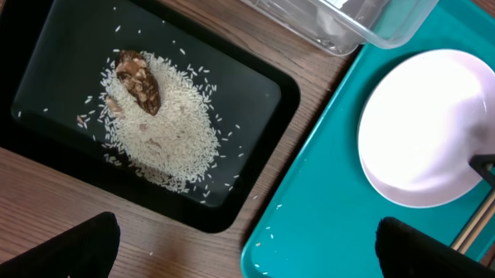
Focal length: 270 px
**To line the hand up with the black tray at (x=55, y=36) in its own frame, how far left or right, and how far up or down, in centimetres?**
left: 19.2 / up: 4.0

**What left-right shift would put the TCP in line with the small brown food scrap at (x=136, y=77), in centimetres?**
left: 10.8

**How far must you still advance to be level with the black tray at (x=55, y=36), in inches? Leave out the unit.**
8.2

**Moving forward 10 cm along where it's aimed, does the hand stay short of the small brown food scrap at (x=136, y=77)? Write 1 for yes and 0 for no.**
1

